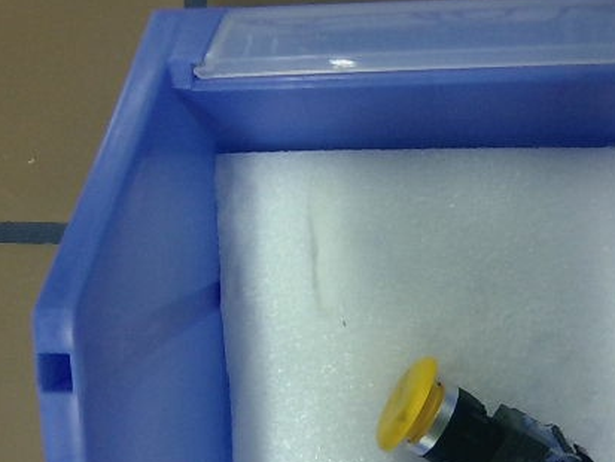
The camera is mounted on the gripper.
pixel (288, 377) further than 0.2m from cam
Yes.

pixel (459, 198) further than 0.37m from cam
No.

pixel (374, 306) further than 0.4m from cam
No.

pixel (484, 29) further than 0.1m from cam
Yes.

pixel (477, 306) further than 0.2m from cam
Yes.

